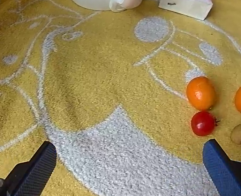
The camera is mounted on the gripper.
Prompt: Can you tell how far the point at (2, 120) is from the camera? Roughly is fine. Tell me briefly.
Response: About 205 millimeters.

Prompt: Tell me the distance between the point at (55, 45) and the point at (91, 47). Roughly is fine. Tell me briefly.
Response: Estimated: 52 millimeters.

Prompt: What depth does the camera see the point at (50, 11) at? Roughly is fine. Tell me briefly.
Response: I'd say 296 millimeters.

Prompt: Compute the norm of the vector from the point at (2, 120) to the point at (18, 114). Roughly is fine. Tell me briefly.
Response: roughly 22 millimeters

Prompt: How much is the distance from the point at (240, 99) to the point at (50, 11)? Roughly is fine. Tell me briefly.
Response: Looks like 323 millimeters.

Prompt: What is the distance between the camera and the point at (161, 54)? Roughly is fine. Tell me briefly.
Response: I'd estimate 264 millimeters.

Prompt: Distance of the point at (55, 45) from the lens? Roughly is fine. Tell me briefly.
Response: Approximately 253 millimeters.

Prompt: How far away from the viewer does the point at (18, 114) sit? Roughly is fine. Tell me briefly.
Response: 210 millimeters, roughly.

